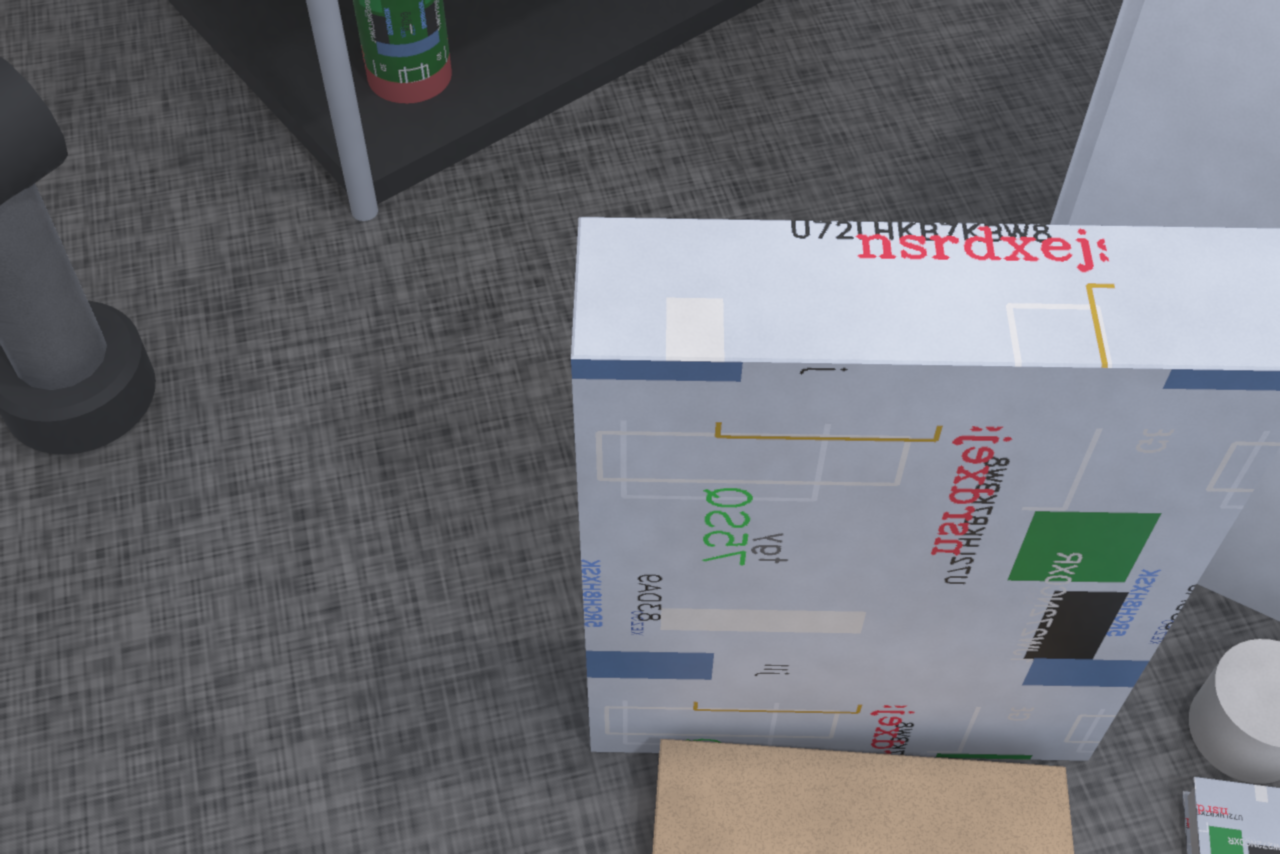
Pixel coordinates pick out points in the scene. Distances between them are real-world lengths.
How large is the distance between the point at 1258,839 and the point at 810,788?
7.13 inches

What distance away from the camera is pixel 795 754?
61.2 centimetres

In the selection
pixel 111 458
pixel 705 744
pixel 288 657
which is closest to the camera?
pixel 705 744

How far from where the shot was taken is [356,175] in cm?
79.4

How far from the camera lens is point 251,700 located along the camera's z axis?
656mm

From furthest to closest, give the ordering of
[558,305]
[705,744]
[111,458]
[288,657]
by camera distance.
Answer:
1. [558,305]
2. [111,458]
3. [288,657]
4. [705,744]

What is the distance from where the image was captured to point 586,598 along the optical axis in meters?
0.534

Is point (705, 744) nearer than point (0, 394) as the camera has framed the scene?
Yes

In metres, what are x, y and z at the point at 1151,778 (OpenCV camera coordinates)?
(0.216, 0.148, 0.637)

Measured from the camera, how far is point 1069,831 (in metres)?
0.594

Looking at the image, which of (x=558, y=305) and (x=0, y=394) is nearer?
(x=0, y=394)

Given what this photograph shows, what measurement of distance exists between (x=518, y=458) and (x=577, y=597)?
82 millimetres

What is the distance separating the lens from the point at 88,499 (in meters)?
0.716

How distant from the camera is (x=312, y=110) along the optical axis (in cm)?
84.7

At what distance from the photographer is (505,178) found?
0.841 meters

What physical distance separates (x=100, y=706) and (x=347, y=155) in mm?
303

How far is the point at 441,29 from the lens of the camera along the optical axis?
829 mm

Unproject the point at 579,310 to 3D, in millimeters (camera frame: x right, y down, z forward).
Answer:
(-17, -33, 432)

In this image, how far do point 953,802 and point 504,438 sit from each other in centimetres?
27.5

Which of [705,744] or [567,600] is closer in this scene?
[705,744]

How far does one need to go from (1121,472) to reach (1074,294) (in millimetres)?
63

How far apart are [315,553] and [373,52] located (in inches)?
11.55

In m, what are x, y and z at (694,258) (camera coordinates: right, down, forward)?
(0.016, -0.050, 0.444)
